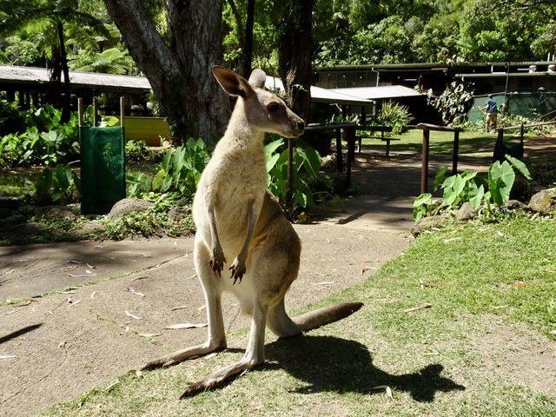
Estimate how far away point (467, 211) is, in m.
6.36
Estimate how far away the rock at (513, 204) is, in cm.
633.6
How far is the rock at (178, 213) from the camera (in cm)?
736.3
